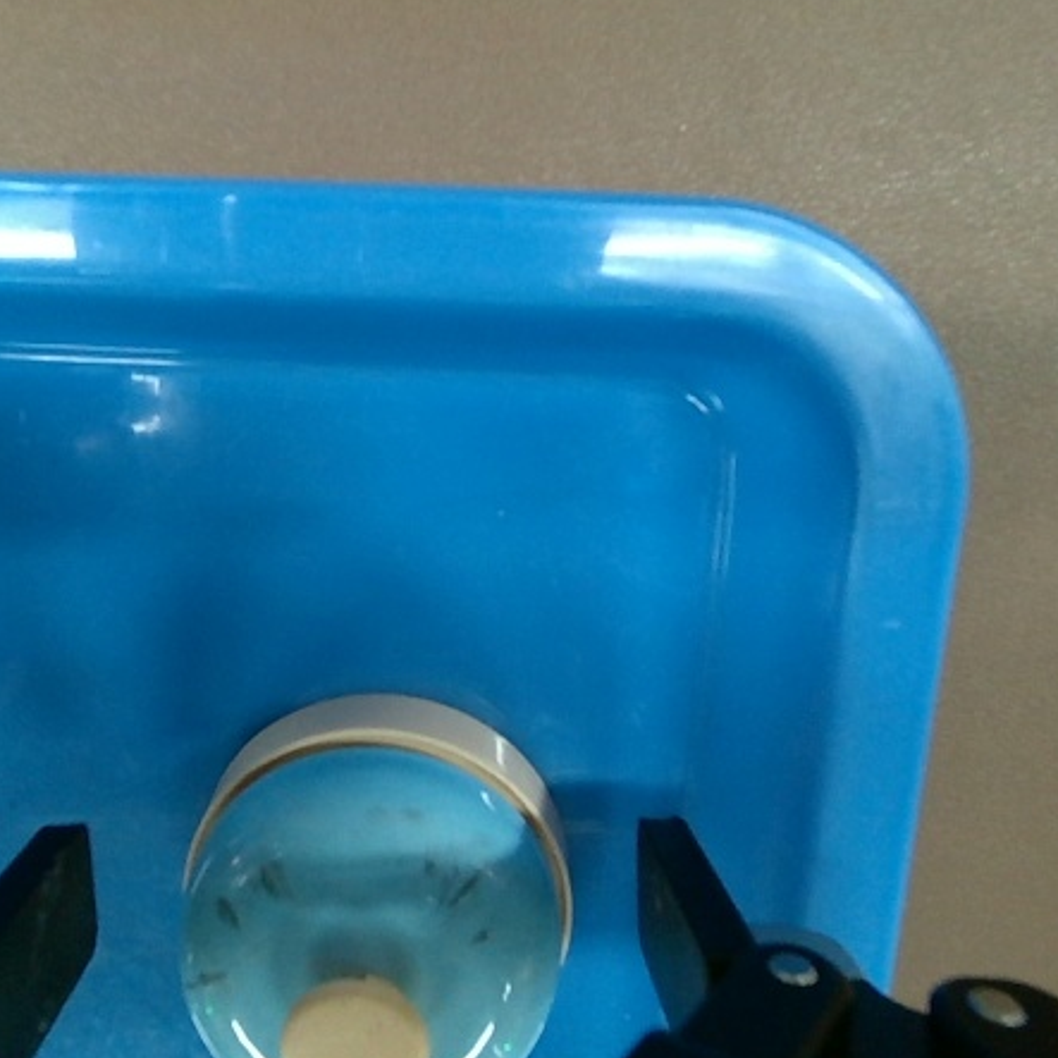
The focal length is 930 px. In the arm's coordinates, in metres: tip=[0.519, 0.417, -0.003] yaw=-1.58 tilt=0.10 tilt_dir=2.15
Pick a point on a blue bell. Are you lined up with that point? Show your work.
Blue bell: at (376, 877)
Spot straight below the gripper: (365, 836)
Gap right in the image ~ 0.007 m
Gap up in the image ~ 0.014 m (as if seen from straight overhead; perspective puts the point's pixel below the landing spot)
Image right, in the arm's axes = (cos(yaw), sin(yaw)) = (cos(-1.58), sin(-1.58)) = (-0.009, -1.000)
Image up, in the arm's axes = (-sin(yaw), cos(yaw)) = (1.000, -0.009)
Move = gap right * image right + gap up * image up = 0.007 * (-0.009, -1.000) + 0.014 * (1.000, -0.009) = (0.014, -0.007) m
Goal = tip + move = (0.519, 0.417) + (0.014, -0.007) = (0.533, 0.410) m
Distance to move = sqrt(0.014**2 + (-0.007)**2) = 0.016 m
Lined up (within 0.02 m)? 0.016 < 0.02, so yes
